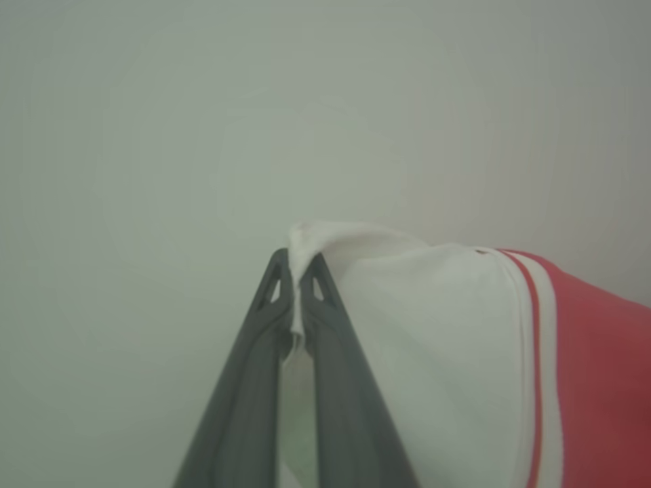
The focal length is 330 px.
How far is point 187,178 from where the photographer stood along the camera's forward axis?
10.10 inches

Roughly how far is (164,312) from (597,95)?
35.8 cm

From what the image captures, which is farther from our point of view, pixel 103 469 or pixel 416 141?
pixel 103 469

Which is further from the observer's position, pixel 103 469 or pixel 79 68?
pixel 103 469

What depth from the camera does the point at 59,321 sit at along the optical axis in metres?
0.261

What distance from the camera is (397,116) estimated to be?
0.243 metres

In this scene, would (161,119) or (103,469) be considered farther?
(103,469)

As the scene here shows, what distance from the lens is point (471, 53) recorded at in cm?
23.8

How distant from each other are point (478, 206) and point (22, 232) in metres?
0.341

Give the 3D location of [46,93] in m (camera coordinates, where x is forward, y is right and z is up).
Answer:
(0.231, -0.209, 0.113)

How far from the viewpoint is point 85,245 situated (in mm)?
251

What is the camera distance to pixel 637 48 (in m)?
0.223

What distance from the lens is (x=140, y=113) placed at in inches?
9.70

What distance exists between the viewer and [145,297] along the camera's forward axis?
265 mm

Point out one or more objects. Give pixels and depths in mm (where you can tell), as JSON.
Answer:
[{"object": "plain pale backdrop", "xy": [83, 169], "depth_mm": 244}, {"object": "red jersey-style T-shirt", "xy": [626, 379]}]

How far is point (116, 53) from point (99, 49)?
1.3 cm

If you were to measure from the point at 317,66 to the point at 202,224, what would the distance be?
0.151 metres

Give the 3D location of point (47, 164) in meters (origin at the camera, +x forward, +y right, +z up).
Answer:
(0.238, -0.212, 0.061)
